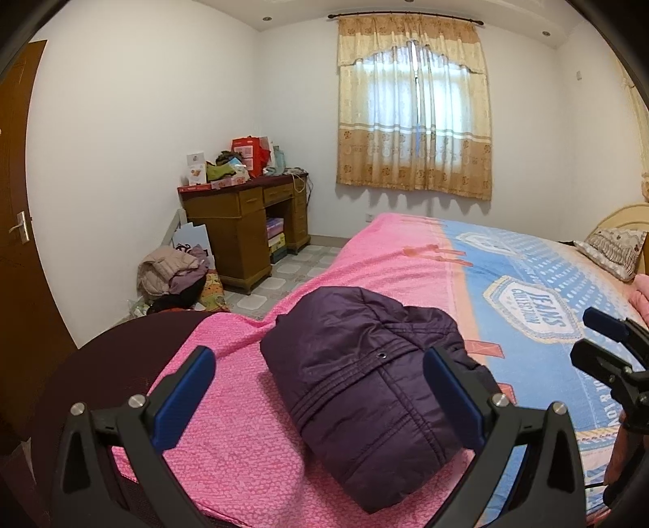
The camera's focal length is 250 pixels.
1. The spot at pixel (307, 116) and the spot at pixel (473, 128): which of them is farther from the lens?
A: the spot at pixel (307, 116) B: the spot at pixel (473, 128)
A: the spot at pixel (307, 116)
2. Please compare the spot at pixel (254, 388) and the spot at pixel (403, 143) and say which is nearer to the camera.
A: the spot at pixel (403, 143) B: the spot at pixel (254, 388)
B: the spot at pixel (254, 388)
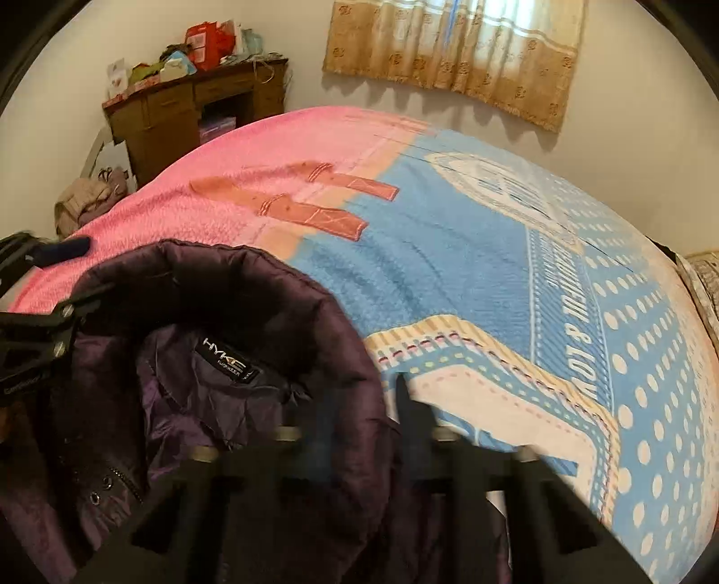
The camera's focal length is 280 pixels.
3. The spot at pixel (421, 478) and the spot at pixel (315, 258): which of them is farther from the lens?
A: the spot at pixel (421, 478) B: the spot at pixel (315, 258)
B: the spot at pixel (315, 258)
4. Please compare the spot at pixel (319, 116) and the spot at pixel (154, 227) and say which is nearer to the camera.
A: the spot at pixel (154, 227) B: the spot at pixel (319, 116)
A: the spot at pixel (154, 227)
